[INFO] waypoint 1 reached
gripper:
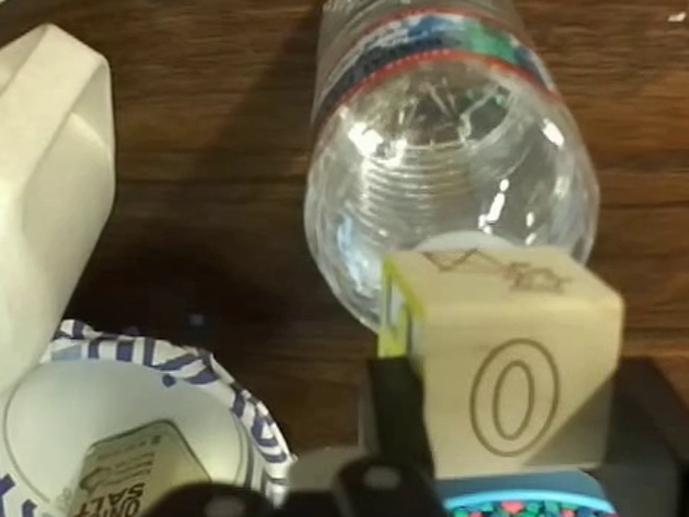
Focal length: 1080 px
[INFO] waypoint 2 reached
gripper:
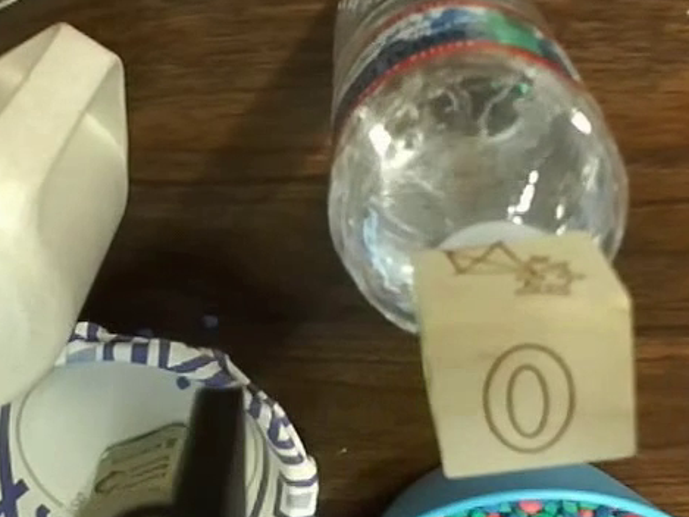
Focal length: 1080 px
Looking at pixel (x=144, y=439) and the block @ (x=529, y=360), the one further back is pixel (x=144, y=439).
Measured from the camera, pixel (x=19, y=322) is 30.3 cm away.
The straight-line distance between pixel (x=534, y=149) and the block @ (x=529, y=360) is 6.7 cm.
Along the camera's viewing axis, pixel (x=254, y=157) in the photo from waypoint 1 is 39.3 cm out.
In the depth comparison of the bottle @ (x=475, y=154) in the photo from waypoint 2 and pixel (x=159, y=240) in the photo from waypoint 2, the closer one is the bottle @ (x=475, y=154) in the photo from waypoint 2.
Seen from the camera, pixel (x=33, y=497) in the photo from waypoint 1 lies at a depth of 45.8 cm.
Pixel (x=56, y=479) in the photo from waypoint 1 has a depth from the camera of 46.0 cm.
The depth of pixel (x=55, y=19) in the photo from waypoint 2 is 36.7 cm.
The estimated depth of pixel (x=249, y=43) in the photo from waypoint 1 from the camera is 37.3 cm.
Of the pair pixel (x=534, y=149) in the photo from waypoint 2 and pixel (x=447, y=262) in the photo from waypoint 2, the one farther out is pixel (x=534, y=149) in the photo from waypoint 2.
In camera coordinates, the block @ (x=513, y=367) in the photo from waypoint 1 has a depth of 15.8 cm.
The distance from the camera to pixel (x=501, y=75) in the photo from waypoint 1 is 22.7 cm.
